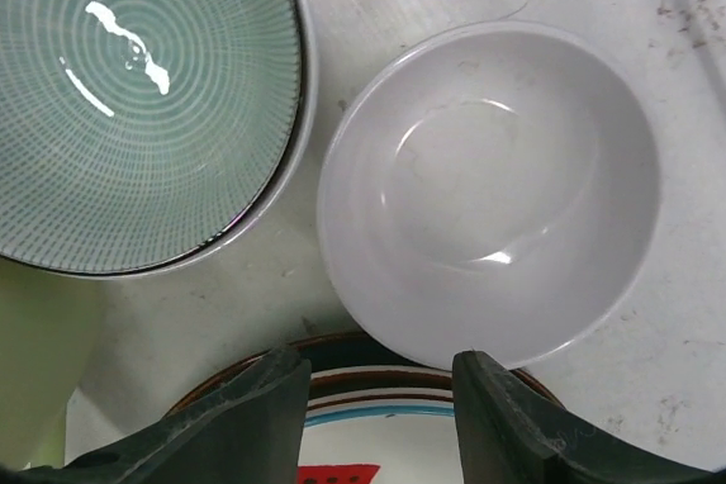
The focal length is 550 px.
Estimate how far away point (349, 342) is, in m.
0.203
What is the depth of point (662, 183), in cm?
17.1
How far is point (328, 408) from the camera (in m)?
0.176
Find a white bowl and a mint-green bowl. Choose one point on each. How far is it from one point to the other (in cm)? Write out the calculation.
White bowl: at (492, 188), depth ≈ 21.9 cm
Mint-green bowl: at (81, 113), depth ≈ 17.5 cm
Offset across the image ≈ 14.1 cm
Depth offset = 21.9 - 17.5 = 4.4 cm
Straight-line distance = sqrt(offset across the image^2 + depth offset^2) = sqrt(14.1^2 + 4.4^2) = 14.8 cm
